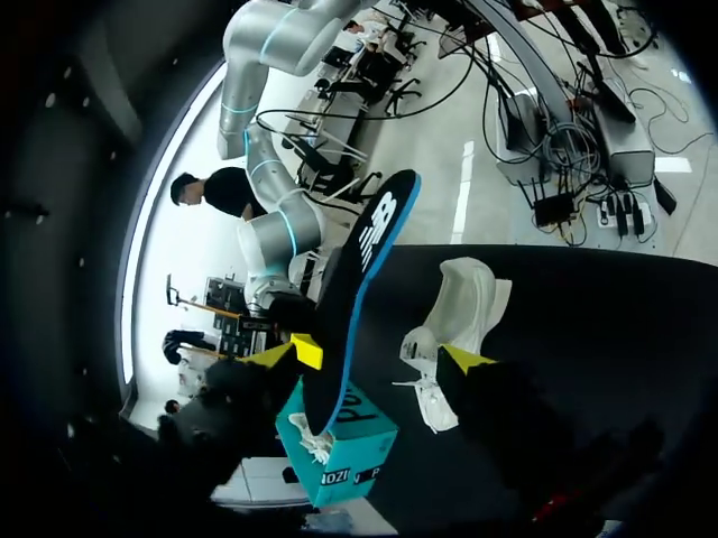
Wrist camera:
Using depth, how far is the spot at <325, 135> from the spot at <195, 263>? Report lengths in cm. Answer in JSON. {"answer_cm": 244.5}
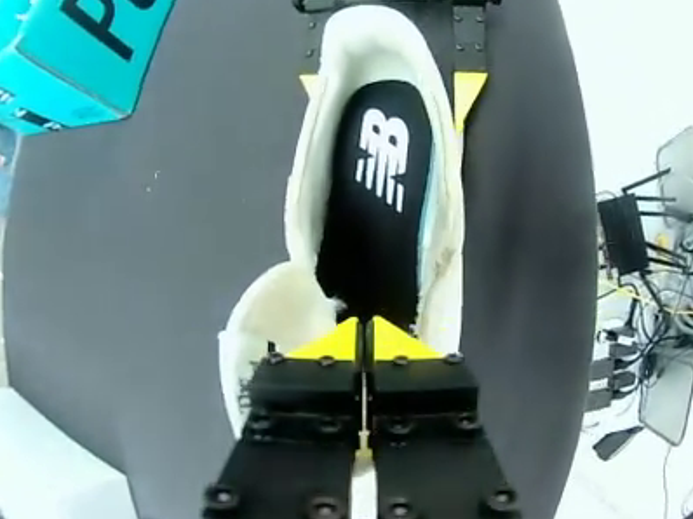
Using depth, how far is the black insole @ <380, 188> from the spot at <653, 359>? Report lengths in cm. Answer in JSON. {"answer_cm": 96.4}
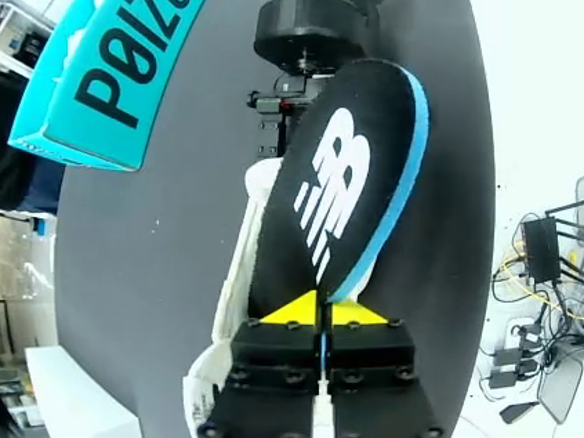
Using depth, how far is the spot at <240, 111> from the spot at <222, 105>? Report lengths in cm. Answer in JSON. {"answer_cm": 2.9}
